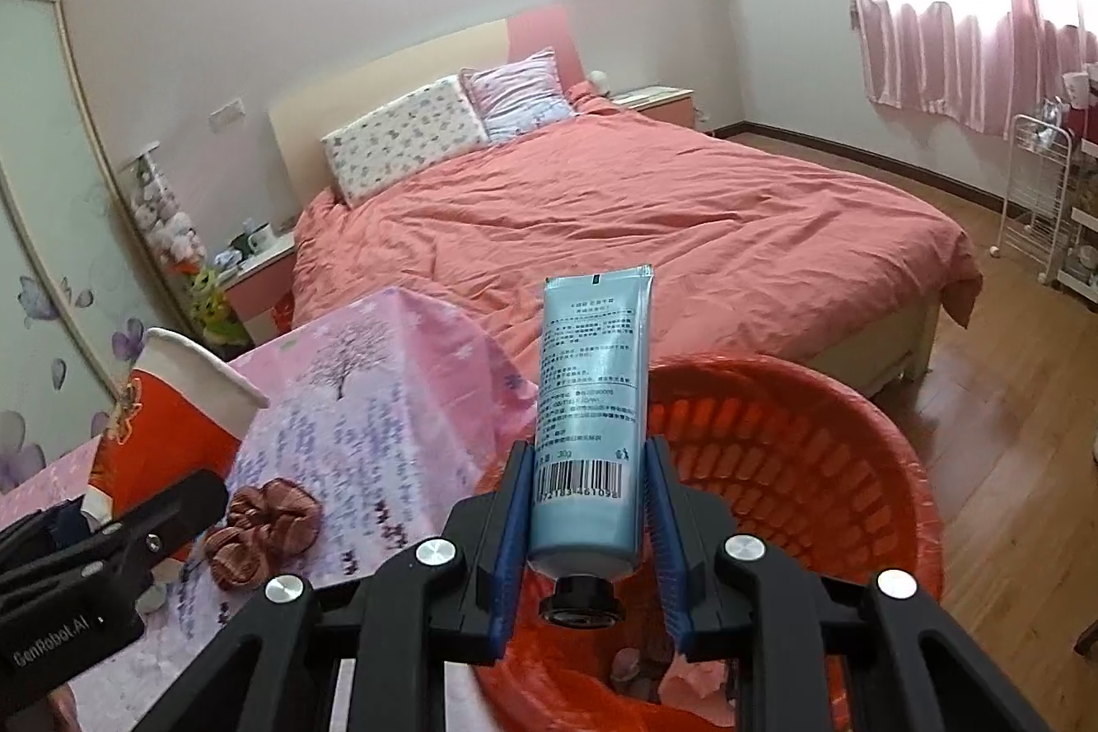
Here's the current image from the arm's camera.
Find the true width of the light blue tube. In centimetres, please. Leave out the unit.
2.5
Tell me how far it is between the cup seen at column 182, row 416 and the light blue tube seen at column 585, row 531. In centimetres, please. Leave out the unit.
13.3
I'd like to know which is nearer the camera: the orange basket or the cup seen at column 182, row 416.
cup
